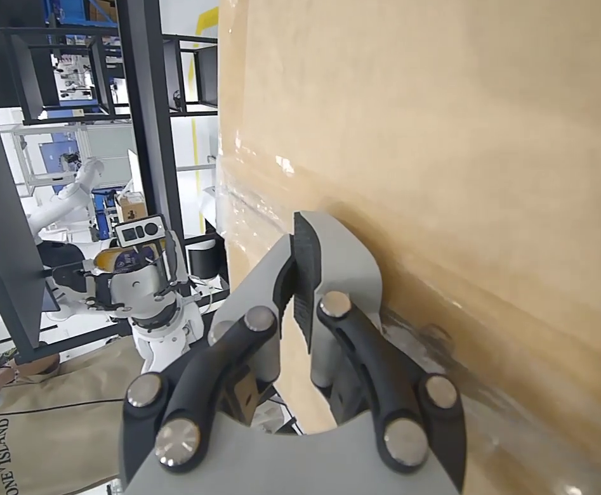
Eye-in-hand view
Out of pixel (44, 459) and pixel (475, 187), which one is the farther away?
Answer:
The farther one is pixel (44, 459).
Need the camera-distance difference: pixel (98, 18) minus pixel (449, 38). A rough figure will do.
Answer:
That's about 2.56 m.
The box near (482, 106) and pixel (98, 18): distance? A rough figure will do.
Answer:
It's about 3.83 m.
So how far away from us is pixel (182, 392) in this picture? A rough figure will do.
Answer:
Estimated at 0.07 m.
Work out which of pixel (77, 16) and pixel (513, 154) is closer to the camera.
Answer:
Pixel (513, 154), by the look of it.
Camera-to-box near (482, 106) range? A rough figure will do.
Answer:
The depth is 0.06 m.
